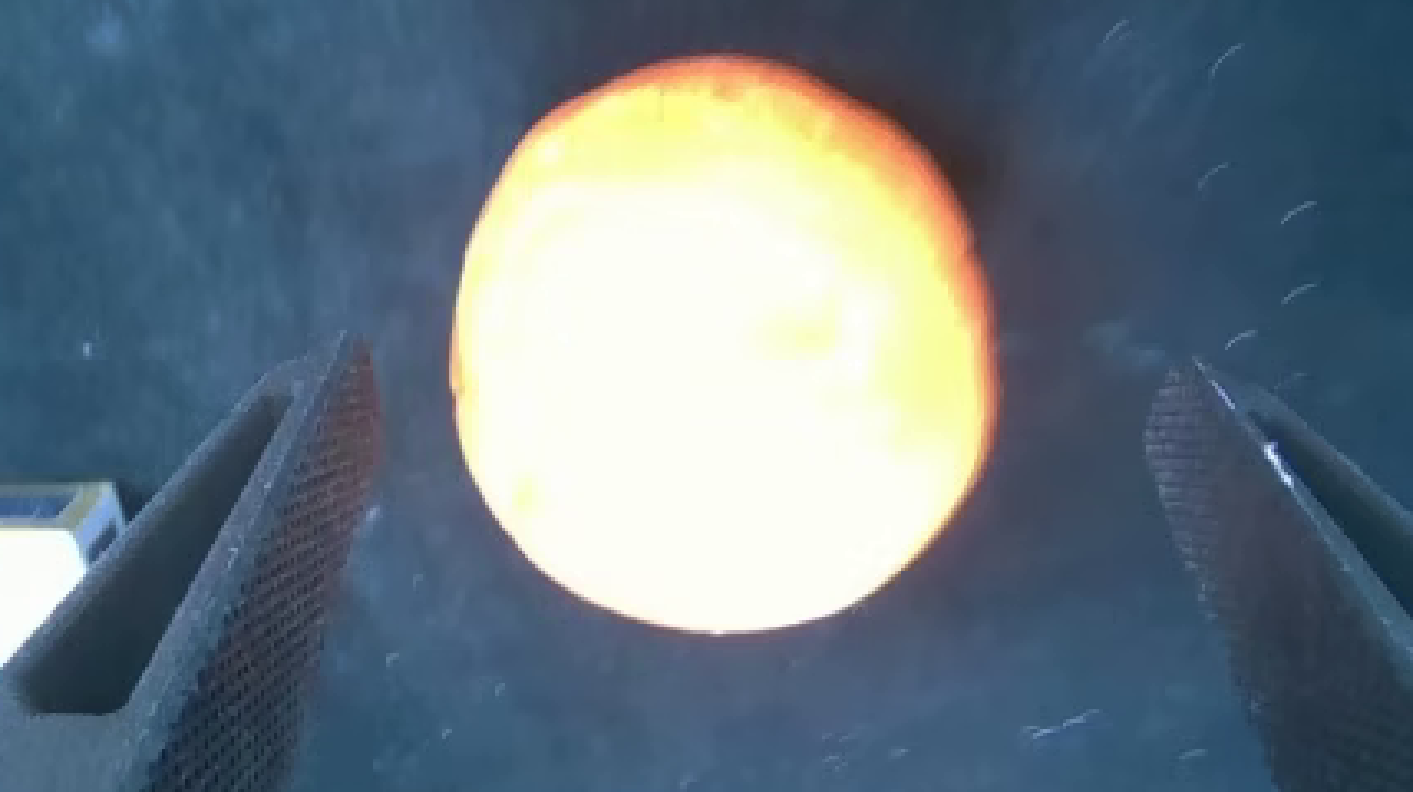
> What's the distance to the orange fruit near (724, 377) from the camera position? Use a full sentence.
The camera is separated from the orange fruit near (724, 377) by 119 millimetres.
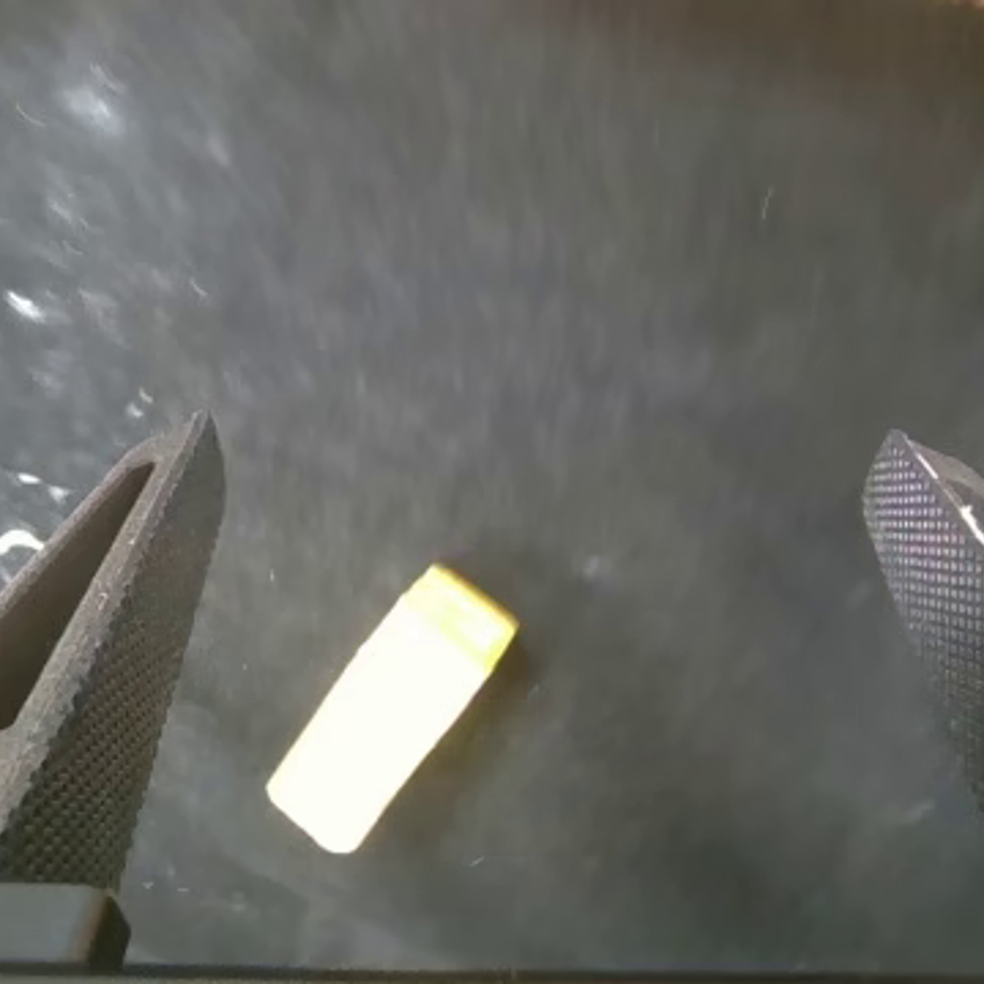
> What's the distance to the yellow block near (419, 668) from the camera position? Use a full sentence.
The camera is separated from the yellow block near (419, 668) by 207 millimetres.
